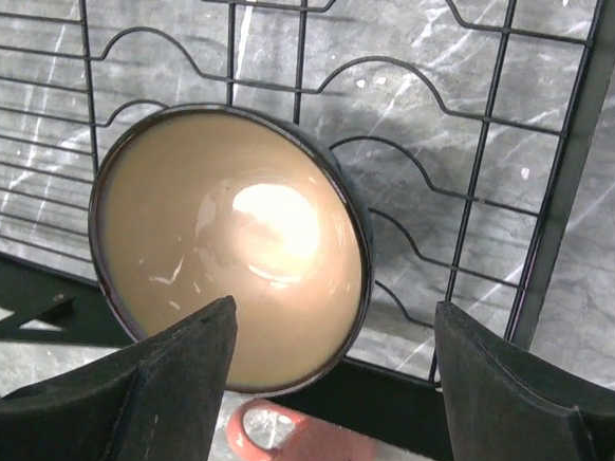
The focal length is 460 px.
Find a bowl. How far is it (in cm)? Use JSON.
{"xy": [233, 275], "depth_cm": 22.9}
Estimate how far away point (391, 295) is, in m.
0.266
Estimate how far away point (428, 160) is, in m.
0.236
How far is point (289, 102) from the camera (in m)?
0.248
